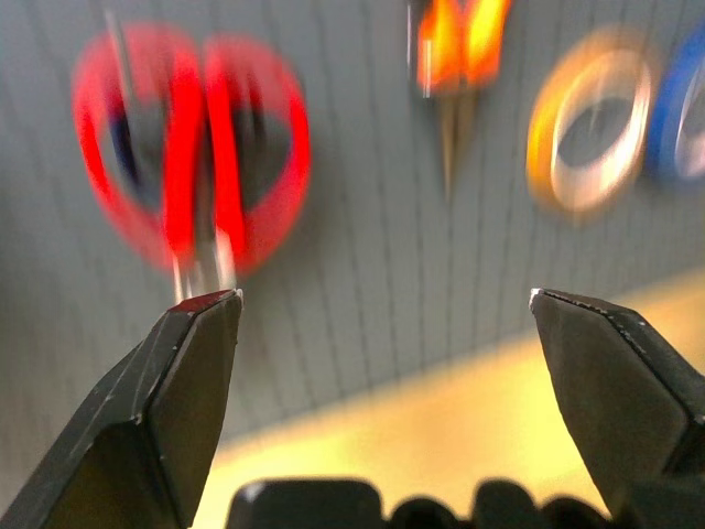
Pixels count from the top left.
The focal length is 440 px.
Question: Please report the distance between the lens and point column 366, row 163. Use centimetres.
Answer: 25.0

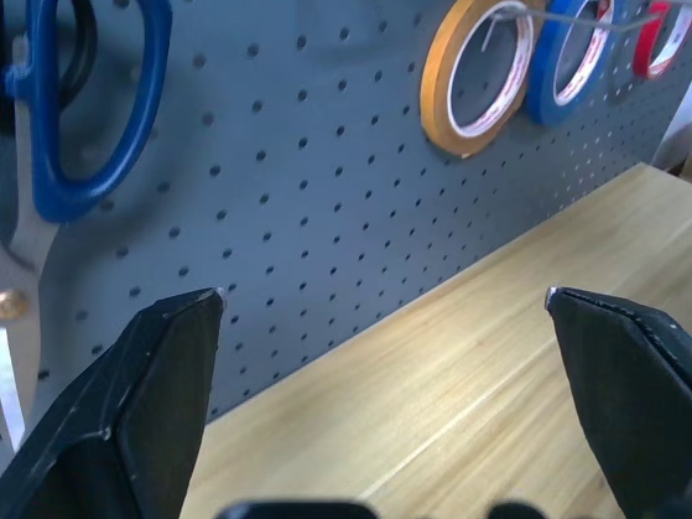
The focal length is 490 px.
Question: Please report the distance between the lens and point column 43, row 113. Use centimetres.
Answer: 12.9

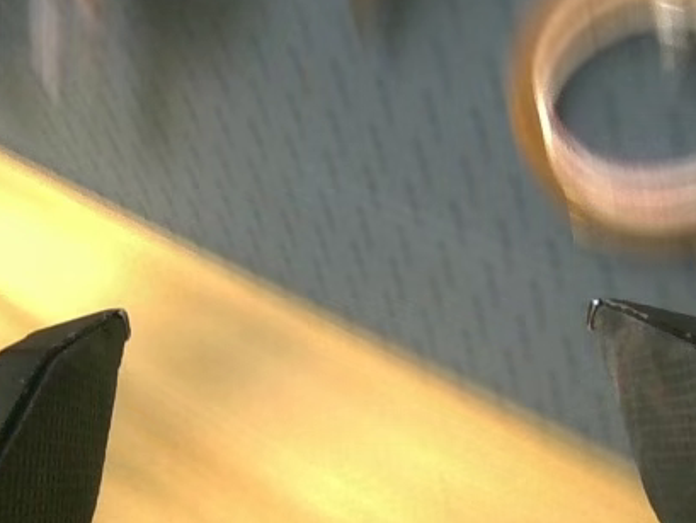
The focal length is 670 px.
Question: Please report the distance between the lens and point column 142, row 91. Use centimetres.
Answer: 38.2

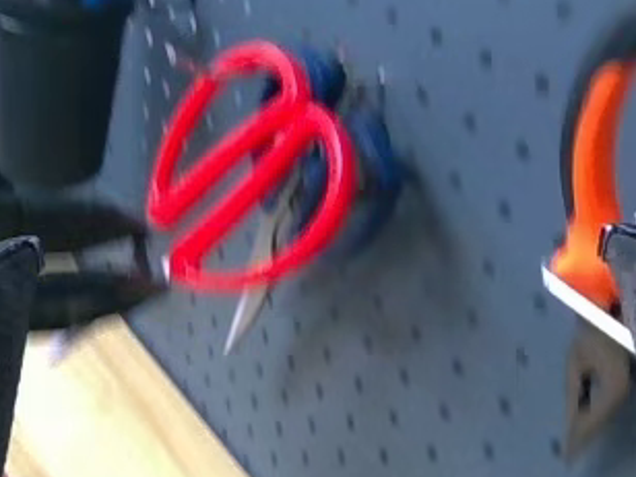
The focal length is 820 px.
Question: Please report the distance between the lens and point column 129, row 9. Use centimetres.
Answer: 39.3

